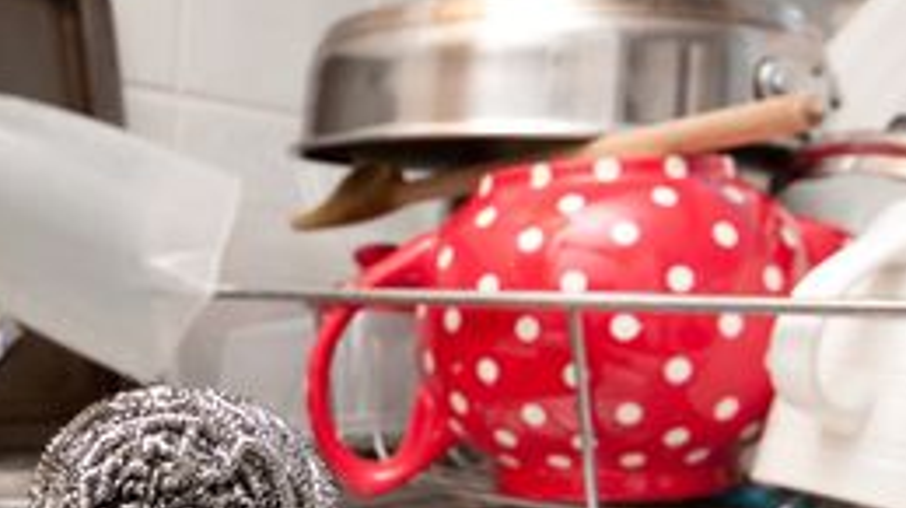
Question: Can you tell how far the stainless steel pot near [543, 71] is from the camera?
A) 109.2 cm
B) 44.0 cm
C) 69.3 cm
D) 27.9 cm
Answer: C)

